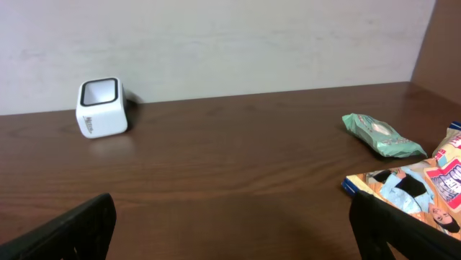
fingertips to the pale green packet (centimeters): 38.6
